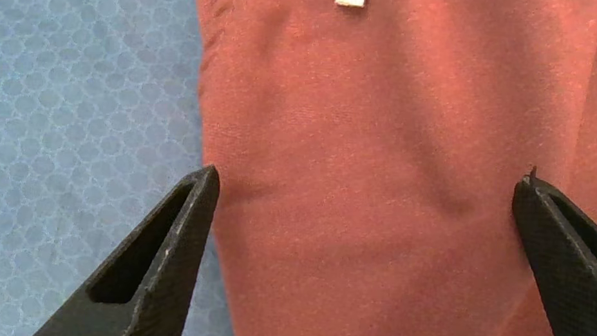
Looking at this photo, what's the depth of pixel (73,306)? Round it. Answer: 8 cm
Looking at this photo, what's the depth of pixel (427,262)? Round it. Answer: 12 cm
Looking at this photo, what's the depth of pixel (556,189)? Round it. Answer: 11 cm
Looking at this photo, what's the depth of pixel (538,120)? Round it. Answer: 12 cm
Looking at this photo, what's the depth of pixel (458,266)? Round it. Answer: 12 cm
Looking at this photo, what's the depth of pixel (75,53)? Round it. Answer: 16 cm
